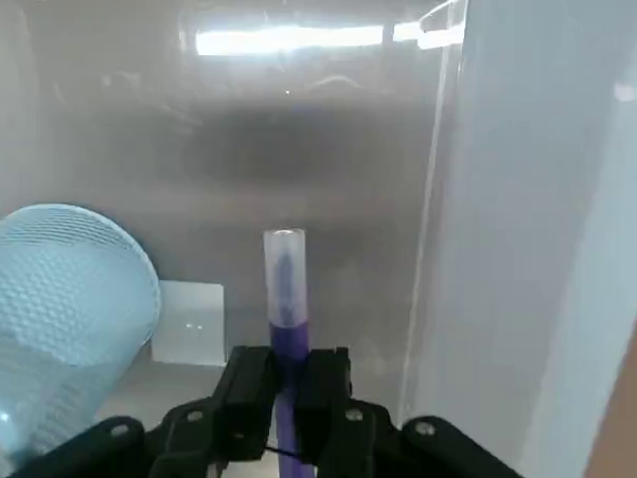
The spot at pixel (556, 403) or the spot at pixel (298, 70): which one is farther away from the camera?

The spot at pixel (556, 403)

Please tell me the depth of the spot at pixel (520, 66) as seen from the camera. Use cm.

16 centimetres

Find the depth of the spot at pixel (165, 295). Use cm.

19 centimetres

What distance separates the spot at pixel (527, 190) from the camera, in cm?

18 centimetres

